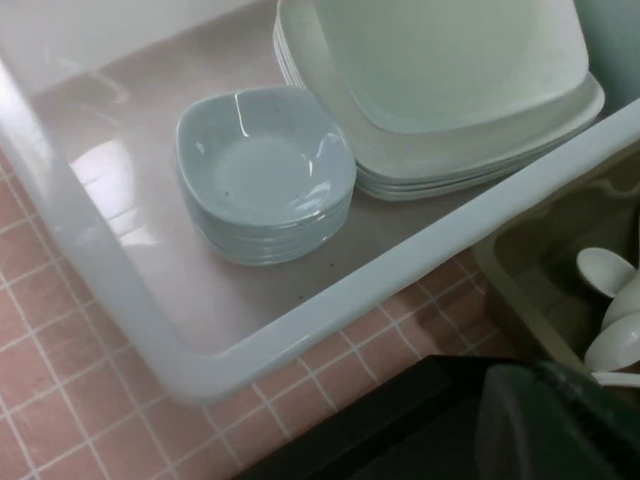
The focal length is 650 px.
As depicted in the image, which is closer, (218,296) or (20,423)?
(20,423)

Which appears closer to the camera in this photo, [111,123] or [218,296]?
[218,296]

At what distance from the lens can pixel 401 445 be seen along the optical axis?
464 mm

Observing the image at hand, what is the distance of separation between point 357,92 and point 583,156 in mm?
192

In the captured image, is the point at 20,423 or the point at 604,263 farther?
the point at 604,263

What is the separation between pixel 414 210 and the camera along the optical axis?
0.560 metres

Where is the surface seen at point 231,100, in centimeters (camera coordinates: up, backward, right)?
(10.6, -49.5, -6.7)

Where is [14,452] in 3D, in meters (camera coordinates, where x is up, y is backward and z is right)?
(-0.145, -0.438, -0.207)

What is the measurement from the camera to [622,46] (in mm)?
574

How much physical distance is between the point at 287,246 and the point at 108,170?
0.188m

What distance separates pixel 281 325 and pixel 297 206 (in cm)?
13.0

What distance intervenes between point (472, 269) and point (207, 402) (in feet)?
0.903

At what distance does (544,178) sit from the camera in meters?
0.412

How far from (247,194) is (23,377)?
0.681 ft

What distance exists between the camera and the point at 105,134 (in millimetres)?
567

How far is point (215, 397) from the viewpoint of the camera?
33.5 cm

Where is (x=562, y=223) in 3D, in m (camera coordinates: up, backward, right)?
(0.013, -0.519, 0.187)

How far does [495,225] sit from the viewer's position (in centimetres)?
39.9

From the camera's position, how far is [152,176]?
0.551m

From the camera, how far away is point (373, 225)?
21.63 inches

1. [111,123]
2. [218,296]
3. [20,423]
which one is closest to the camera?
[20,423]

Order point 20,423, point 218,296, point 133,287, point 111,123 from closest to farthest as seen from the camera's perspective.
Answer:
point 133,287 < point 20,423 < point 218,296 < point 111,123

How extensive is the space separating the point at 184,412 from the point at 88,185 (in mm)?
210
